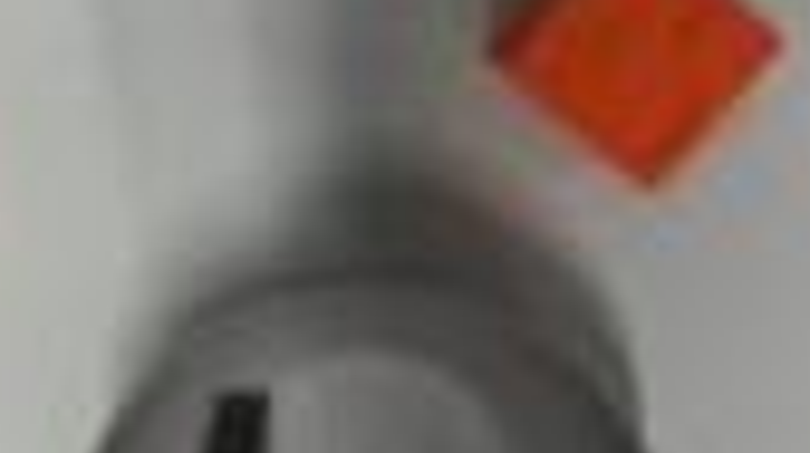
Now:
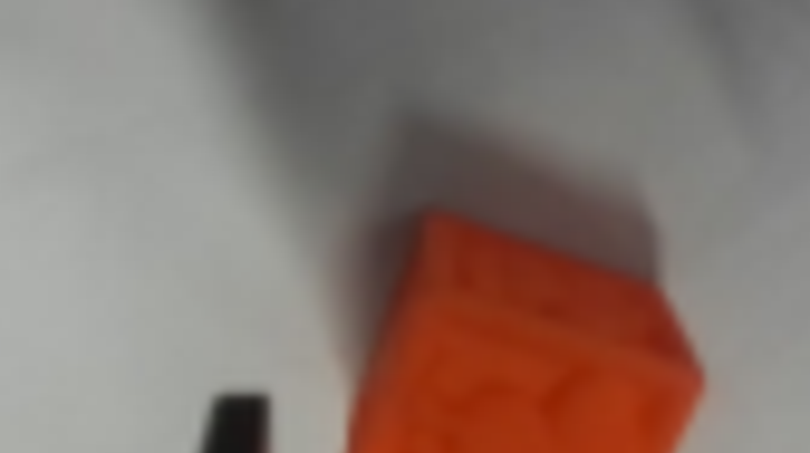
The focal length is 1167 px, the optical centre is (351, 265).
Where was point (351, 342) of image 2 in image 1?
[505, 3]
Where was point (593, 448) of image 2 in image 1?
[696, 68]
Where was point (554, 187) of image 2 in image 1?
out of view
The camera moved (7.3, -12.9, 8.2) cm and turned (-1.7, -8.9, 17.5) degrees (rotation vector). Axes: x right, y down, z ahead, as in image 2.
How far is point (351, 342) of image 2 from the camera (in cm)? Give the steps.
In image 1: (505, 3)
Lens distortion: small
Corrected for the turn = (505, 3) rotated by (1.7, 8.9, -17.5) degrees = (598, -105)
Parallax in y = -105 - 342 = -447 px
Pixels from centre = -105 - 265 = -370 px
Depth = (focal length × move down - pixels from centre × move ahead) / parallax = (1167 × (-12.9) - (-370) × 8.2) / (-447) = (-15054.3 - (-3034)) / (-447) = -12020.3 / (-447) = 26.9 cm
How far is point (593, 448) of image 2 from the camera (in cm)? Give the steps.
In image 1: (696, 68)
Lens distortion: small
Corrected for the turn = (696, 68) rotated by (1.7, 8.9, -17.5) degrees = (817, -109)
Parallax in y = -109 - 448 = -557 px
Pixels from centre = -109 - 265 = -374 px
Depth = (focal length × move down - pixels from centre × move ahead) / parallax = (1167 × (-12.9) - (-374) × 8.2) / (-557) = (-15054.3 - (-3066.8)) / (-557) = -11987.5 / (-557) = 21.5 cm
